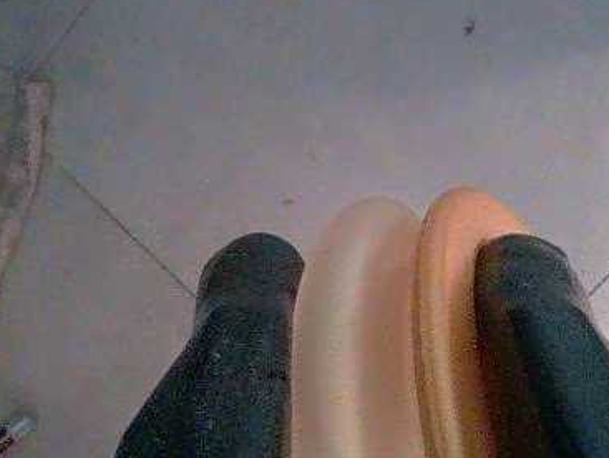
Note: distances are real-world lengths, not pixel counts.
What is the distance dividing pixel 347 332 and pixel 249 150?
0.635 m

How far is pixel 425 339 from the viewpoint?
76 mm

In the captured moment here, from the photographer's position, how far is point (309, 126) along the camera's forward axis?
2.254ft

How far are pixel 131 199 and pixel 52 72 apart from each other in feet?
0.577

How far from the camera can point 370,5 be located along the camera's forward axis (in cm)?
67.2

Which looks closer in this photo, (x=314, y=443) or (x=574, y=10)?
(x=314, y=443)

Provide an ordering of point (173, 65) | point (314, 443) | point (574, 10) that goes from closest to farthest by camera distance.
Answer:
point (314, 443)
point (574, 10)
point (173, 65)

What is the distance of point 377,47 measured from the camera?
669 mm

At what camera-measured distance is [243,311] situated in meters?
0.076

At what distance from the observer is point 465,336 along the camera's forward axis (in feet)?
0.259

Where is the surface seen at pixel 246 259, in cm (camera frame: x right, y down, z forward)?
(-0.8, 0.4, 9.0)

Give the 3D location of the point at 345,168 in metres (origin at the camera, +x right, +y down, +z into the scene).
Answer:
(0.042, -0.060, 0.676)

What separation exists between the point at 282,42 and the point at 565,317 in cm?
66.0

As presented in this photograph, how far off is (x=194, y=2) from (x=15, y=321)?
40.9cm

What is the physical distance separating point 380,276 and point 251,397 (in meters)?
0.031

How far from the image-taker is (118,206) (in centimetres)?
74.6

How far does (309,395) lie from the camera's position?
0.075m

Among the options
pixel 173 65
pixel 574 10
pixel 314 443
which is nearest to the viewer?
pixel 314 443

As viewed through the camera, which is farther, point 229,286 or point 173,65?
point 173,65

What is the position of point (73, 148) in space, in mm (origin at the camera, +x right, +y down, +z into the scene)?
(-255, -89, 761)

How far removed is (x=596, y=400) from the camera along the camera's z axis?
0.195ft

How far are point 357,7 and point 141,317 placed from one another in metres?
0.398

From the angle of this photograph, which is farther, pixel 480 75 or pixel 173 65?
pixel 173 65
